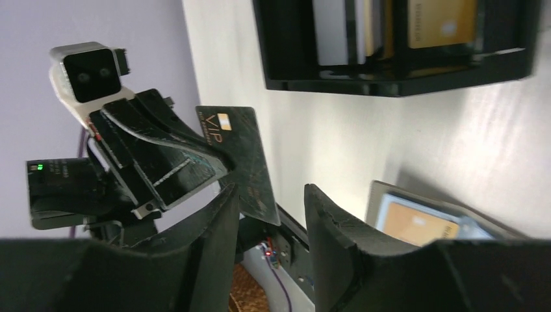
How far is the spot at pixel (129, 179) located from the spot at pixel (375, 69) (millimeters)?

216

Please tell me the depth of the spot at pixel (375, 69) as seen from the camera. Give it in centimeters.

20.7

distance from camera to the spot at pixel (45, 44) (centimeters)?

51.2

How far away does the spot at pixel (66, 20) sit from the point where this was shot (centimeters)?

51.7

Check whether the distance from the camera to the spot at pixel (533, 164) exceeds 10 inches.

No

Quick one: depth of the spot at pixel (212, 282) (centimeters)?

8.3

